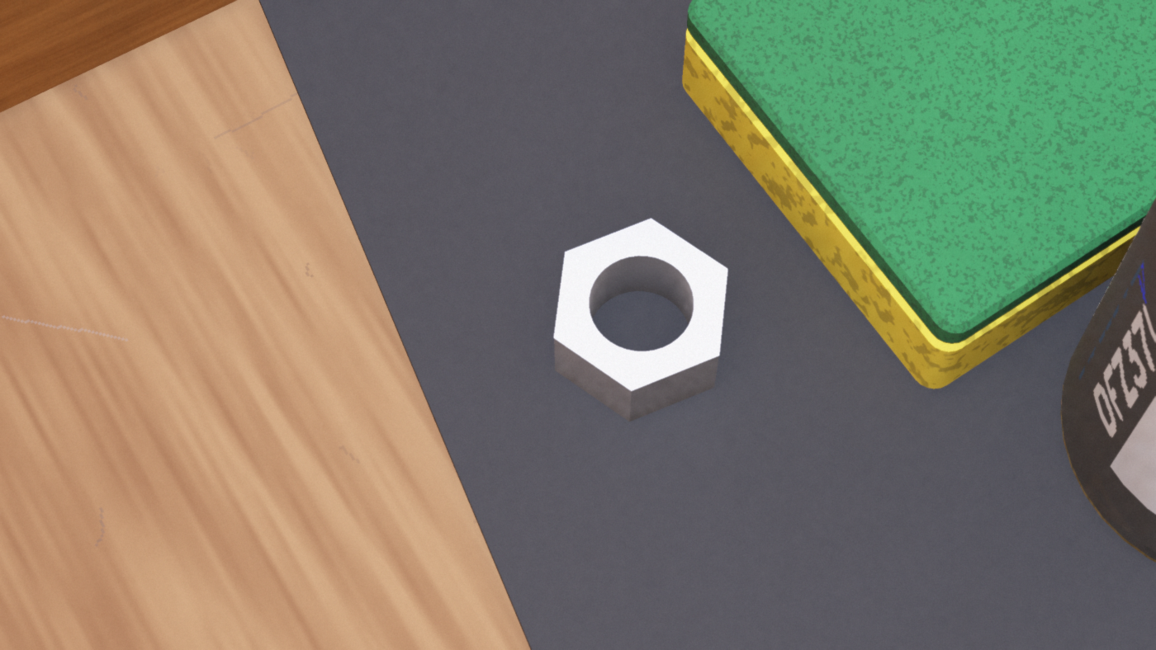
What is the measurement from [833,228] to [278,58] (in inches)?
4.03

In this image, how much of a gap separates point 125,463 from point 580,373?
0.07 metres

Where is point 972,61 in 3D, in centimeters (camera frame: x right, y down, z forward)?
(6.2, -4.2, 34.4)

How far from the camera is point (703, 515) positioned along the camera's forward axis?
0.34 m

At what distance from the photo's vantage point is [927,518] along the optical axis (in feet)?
1.12

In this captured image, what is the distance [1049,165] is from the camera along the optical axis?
337mm

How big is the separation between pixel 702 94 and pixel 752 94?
0.068ft

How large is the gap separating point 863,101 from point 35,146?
0.457 ft

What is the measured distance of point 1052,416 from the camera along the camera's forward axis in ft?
1.14

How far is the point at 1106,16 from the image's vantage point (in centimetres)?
34.8

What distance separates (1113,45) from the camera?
1.133ft

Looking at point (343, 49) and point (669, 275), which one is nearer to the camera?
point (669, 275)

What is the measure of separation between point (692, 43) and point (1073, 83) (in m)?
0.06

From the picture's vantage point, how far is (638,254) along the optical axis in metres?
0.34

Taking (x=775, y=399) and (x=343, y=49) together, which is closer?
(x=775, y=399)

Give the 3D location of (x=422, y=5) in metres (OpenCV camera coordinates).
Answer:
(-0.027, -0.055, 0.378)

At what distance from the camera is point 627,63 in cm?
37.3

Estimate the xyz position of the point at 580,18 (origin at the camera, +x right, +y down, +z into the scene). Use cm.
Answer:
(0.0, -5.3, 37.7)

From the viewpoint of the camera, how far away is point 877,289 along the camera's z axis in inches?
13.42

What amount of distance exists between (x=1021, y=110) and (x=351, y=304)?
0.367ft
